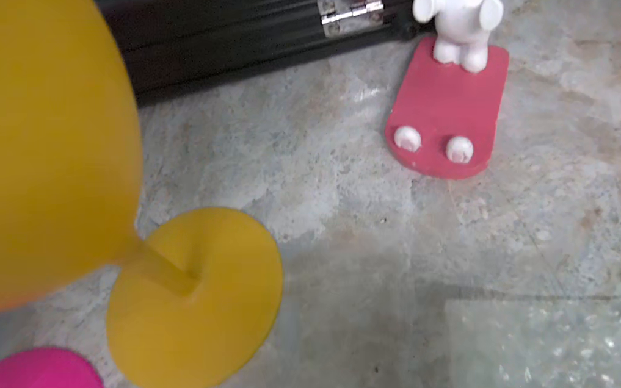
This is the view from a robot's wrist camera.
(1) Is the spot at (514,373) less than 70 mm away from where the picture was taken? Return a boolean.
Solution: False
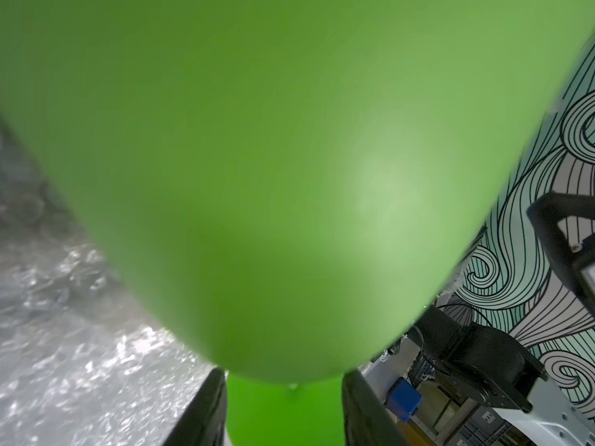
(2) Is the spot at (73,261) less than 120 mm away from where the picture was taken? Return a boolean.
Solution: True
